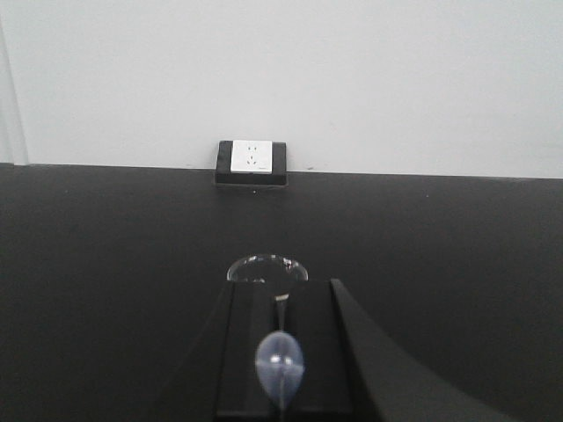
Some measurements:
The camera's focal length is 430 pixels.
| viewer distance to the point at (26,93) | 90.7 cm. |
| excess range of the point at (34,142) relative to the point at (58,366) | 52.6 cm. |
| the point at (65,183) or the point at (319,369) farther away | The point at (65,183). |
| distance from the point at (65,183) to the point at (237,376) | 89.4 cm. |
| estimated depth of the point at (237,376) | 8.2 cm. |
